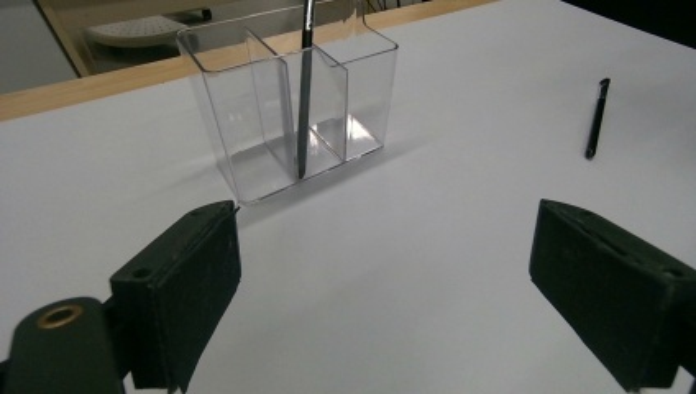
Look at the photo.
The real-world distance between point 401,79 and point 81,255 is approximately 314 millimetres.
Relative to the camera, point 105,283 is deeper than point 225,276 by 116 millimetres.
The distance from the camera to point 40,194 is 250 millimetres.
In this photo, of point 115,105 and point 401,79, the one closer to the camera is point 115,105.
The estimated distance from point 225,276 to point 115,105 is 317 millimetres.
Point 160,92 sits 341 millimetres from the camera.
The distance between the lens and point 81,255 is 216 millimetres.
